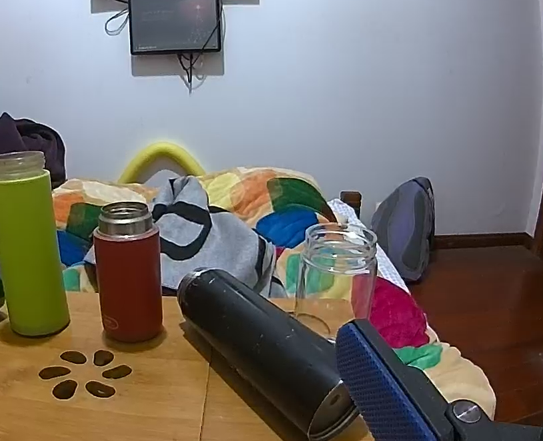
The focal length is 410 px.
Question: What's the depth of the black flask at [264, 353] in this frame? Tell me briefly.
Answer: 0.29 metres from the camera.

Question: Is the camera closer to point [93, 56] than to the short red cup at [129, 273]? Return a boolean.
Answer: False

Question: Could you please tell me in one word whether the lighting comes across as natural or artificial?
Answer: Artificial

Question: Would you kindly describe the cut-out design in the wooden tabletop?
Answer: It is a flower-like ring of petal-shaped holes.

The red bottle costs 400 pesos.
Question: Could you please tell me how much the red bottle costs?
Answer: The red bottle costs 400 pesos.

Question: If you measured straight from the tall green cup at [27, 246] to the black flask at [264, 353] with a ruler, what would you get? Tell me briefly.
Answer: About 0.23 metres, straight-line.

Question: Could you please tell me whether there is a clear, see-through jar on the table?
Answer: Yes, a clear jar is standing on the table.

